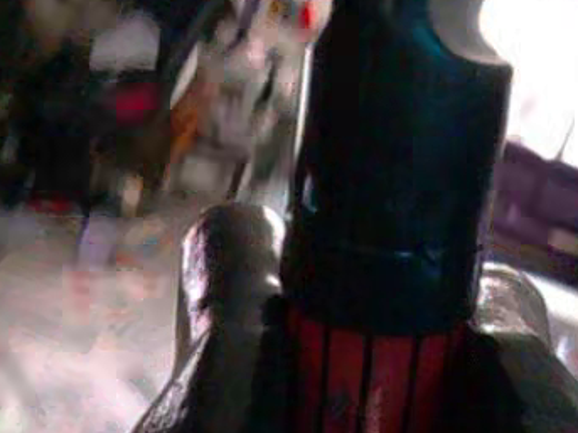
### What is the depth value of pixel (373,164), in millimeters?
67

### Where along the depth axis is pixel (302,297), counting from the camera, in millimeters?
75

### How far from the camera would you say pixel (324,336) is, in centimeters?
7.3

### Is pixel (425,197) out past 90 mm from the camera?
No

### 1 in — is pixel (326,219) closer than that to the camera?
No

